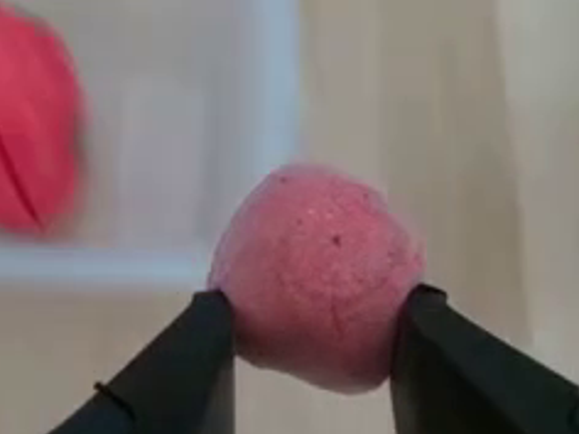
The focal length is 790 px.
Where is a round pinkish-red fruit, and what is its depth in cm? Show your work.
Pixel: (320, 275)
Edge pixels: (282, 371), (346, 178)
Apparent size = √((346 - 282)² + (371 - 178)²) = 203 px
Physical size ≈ 2.9 cm
Distance = focal length · physical size / apparent size = 790 · 2.9 / 203 = 11.3 cm
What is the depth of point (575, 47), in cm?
30.2
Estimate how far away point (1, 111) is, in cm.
21.4
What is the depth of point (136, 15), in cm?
26.7
